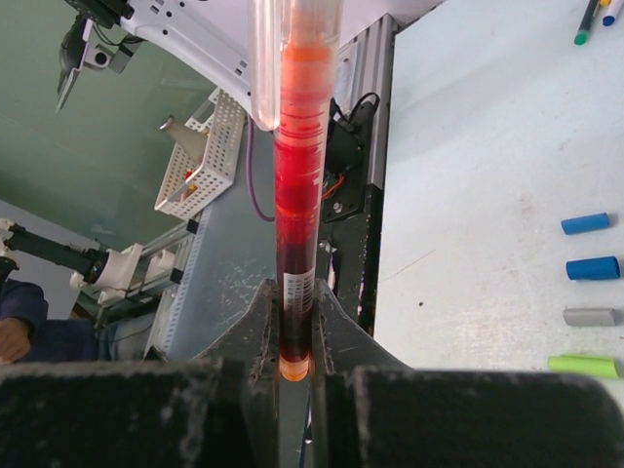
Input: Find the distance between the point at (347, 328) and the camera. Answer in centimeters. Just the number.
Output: 9.6
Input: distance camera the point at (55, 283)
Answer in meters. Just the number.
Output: 1.939
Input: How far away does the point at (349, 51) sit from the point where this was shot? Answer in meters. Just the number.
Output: 0.782
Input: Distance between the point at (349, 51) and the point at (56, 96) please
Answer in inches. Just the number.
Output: 45.8
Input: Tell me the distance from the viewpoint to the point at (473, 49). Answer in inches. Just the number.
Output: 21.1
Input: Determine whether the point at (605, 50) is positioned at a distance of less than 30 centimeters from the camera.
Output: no
